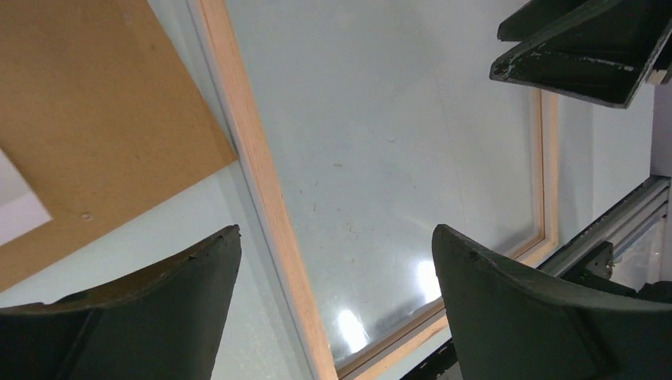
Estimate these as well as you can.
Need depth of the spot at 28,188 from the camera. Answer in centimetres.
Approx. 17.6 centimetres
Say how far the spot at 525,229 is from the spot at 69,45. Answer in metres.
Approx. 0.458 metres
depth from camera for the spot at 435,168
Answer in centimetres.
Approx. 32.1 centimetres
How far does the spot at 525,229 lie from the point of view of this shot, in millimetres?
Approx. 416 millimetres
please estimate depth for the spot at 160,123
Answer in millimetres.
Approx. 200 millimetres
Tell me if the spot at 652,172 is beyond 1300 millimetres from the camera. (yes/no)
No
